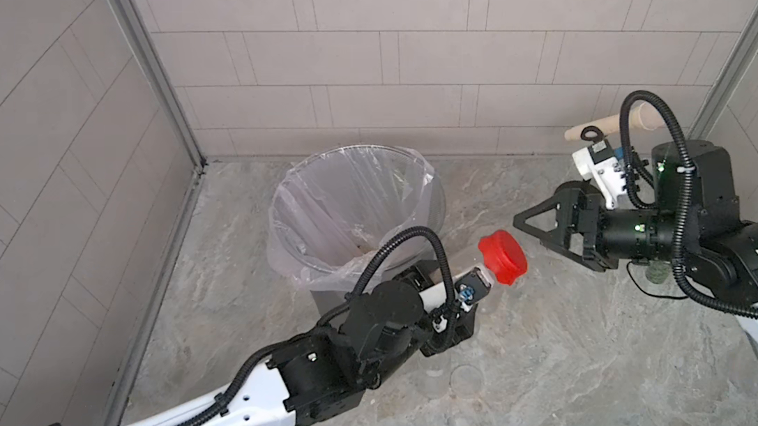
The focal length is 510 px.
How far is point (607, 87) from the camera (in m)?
1.122
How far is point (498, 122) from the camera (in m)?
1.195
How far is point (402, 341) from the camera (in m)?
0.523
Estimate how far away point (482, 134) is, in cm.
121.9
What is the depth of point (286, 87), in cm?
111.8
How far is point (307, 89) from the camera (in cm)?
112.2
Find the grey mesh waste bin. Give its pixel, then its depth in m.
(332, 210), 0.895 m
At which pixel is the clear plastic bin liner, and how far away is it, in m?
(330, 210), 0.889 m
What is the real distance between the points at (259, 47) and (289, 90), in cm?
11.6
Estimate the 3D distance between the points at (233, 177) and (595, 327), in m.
0.843
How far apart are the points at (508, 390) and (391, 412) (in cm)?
20.2
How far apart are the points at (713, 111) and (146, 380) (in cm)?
125.1
